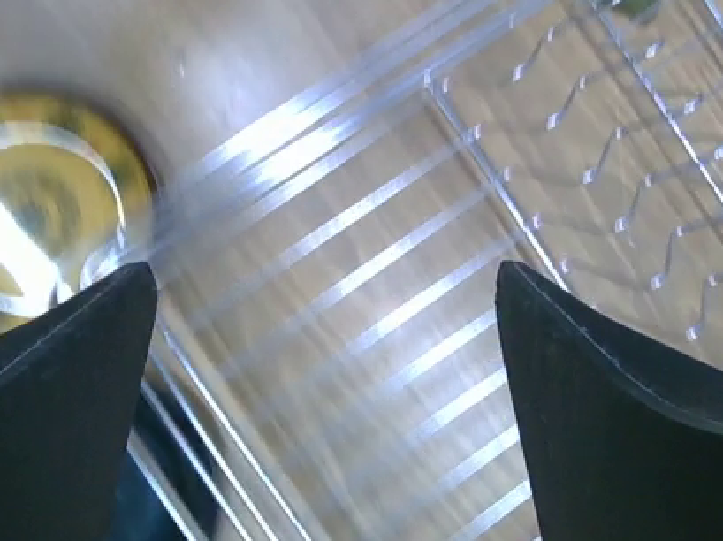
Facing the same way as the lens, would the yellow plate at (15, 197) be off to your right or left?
left
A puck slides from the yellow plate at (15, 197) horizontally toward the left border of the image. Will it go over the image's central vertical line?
no
